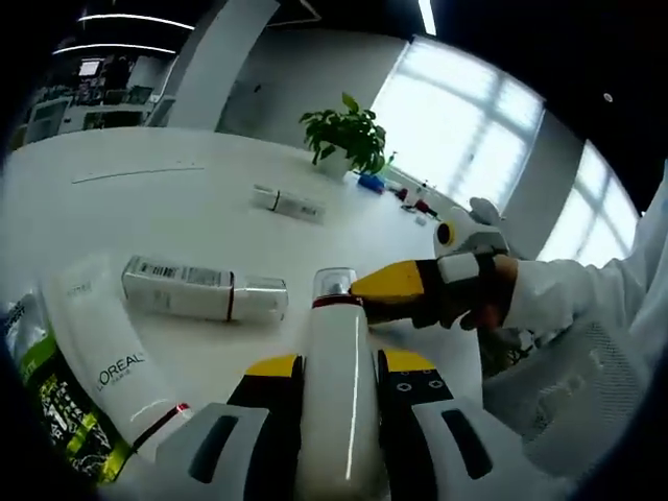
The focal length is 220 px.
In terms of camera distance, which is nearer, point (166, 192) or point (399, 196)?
point (166, 192)

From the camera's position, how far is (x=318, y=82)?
7.193 ft

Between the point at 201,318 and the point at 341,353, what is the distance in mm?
101

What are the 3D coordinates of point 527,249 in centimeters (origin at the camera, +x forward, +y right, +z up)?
(173.0, 200.9, 1.8)

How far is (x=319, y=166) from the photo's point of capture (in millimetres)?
843

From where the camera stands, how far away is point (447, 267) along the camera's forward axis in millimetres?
138

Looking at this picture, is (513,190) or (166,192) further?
(513,190)

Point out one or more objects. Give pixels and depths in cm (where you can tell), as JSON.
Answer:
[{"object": "white tube", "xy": [109, 360]}, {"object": "white table", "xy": [188, 198], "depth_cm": 25.3}, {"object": "boxed bottle", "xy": [203, 289], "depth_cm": 12.2}]

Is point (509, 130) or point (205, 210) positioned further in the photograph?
point (509, 130)

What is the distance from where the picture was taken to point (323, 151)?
2.651ft

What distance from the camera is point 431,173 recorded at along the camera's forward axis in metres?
2.075

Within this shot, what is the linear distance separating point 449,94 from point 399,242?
2.355 metres

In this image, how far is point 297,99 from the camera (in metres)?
2.330

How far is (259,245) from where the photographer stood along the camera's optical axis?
242mm

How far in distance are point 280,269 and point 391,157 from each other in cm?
137.3

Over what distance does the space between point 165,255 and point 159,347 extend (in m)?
0.096

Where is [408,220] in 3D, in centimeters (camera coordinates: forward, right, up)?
(79.5, 25.9, 11.5)

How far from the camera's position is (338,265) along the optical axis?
28.2 centimetres
